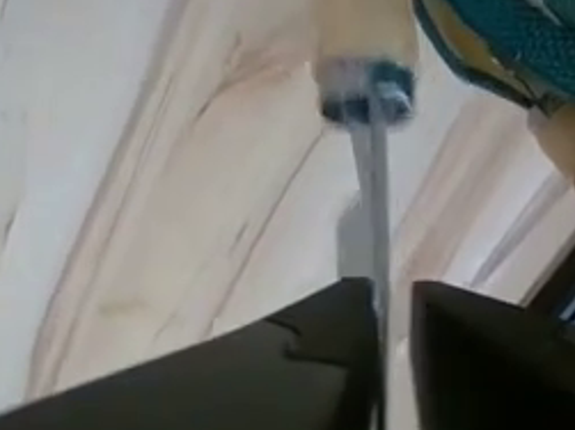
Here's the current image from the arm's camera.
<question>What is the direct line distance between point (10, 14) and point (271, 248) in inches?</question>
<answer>approx. 5.4 in</answer>
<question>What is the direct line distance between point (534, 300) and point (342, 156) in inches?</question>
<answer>approx. 6.4 in</answer>
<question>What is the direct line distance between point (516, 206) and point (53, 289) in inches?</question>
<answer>approx. 8.0 in</answer>
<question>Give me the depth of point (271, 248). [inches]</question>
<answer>approx. 11.9 in</answer>
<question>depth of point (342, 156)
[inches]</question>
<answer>approx. 11.3 in</answer>
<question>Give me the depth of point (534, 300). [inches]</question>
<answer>approx. 15.3 in</answer>
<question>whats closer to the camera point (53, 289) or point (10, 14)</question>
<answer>point (10, 14)</answer>
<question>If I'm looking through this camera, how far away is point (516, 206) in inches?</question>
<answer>approx. 13.5 in</answer>
